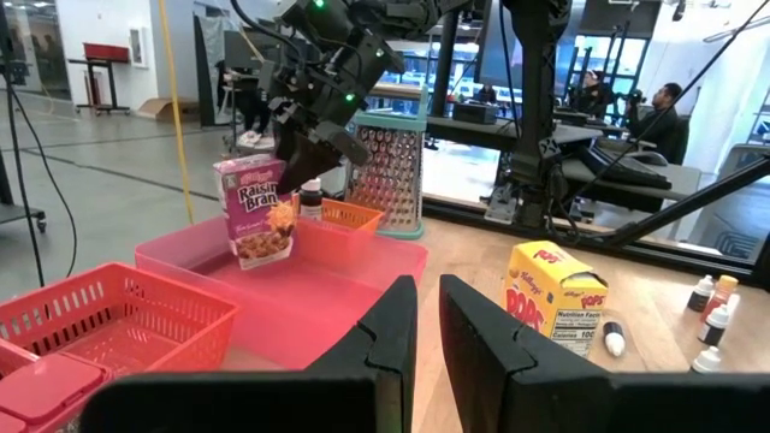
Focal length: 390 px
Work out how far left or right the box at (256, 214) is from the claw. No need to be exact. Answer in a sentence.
The horizontal offset in the image from the tool tip to the box at (256, 214) is 16 cm to the left.
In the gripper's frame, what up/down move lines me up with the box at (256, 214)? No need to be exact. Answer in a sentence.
The TCP, moving up or down in the tool frame to center on the box at (256, 214), needs to go 9 cm down.
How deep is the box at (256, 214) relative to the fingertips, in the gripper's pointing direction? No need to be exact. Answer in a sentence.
The forward offset of the box at (256, 214) from the gripper's fingertips along the gripper's pointing direction is 32 cm.
